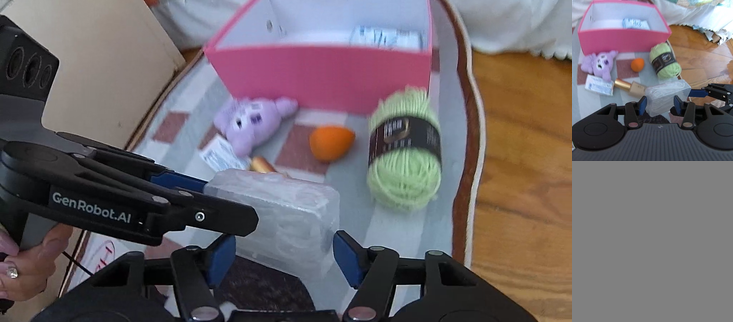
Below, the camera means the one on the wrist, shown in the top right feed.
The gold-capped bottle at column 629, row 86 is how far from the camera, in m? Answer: 0.245 m
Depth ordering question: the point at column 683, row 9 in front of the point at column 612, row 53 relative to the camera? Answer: no
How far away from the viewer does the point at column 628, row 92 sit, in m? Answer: 0.247 m
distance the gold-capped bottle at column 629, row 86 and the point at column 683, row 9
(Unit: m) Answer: 0.461 m
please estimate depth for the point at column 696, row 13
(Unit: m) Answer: 0.451 m
